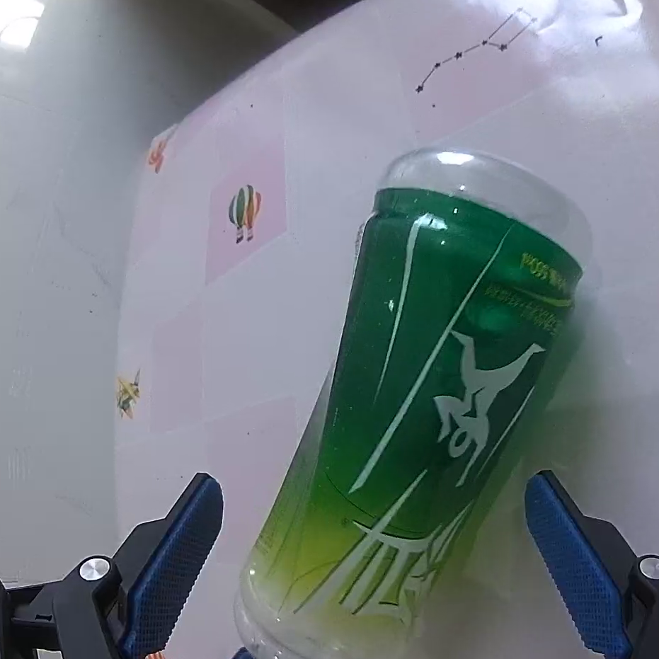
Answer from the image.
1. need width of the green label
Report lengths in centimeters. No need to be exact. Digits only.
5
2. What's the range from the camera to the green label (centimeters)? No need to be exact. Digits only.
10
